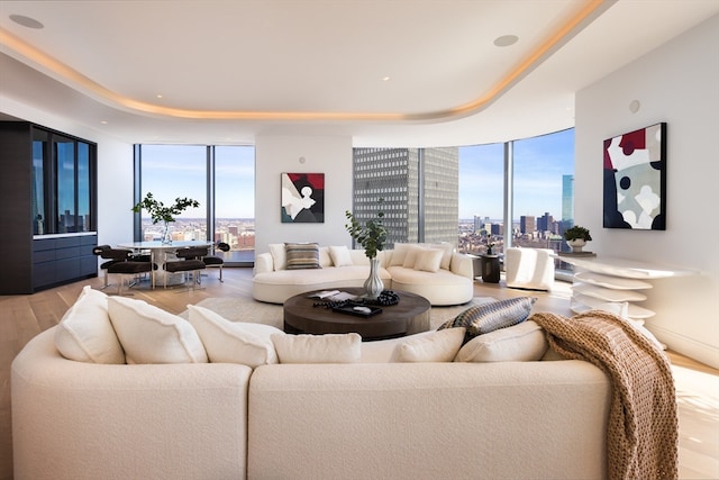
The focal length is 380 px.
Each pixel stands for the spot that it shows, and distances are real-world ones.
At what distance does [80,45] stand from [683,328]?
20.9 ft

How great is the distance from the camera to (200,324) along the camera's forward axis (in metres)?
1.55

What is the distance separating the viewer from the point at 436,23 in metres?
3.33

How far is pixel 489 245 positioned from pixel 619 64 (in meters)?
3.81

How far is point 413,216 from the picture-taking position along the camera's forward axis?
8.46m

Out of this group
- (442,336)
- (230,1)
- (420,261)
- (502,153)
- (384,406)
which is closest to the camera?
(384,406)

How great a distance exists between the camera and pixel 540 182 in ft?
23.4

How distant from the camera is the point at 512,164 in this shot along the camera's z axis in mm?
7758

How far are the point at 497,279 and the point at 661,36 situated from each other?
4.48 metres

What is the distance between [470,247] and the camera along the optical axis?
26.2 feet

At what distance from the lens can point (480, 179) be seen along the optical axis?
8117 millimetres

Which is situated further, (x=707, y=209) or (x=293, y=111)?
(x=293, y=111)

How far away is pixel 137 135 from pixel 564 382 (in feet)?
27.5

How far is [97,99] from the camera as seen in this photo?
16.9 feet

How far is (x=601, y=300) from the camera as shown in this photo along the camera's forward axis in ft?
12.4

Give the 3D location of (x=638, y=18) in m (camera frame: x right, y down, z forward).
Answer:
(2.23, -1.77, 3.01)

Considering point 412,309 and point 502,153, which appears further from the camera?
point 502,153

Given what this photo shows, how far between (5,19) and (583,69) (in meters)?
5.56

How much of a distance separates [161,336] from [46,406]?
0.40m

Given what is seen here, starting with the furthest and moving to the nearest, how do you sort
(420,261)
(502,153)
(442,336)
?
(502,153), (420,261), (442,336)

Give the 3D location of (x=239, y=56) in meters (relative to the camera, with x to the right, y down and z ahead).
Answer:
(-1.29, -1.97, 4.05)

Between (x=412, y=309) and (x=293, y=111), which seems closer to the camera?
(x=412, y=309)

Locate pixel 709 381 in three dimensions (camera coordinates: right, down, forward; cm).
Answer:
(259, 105, 279)
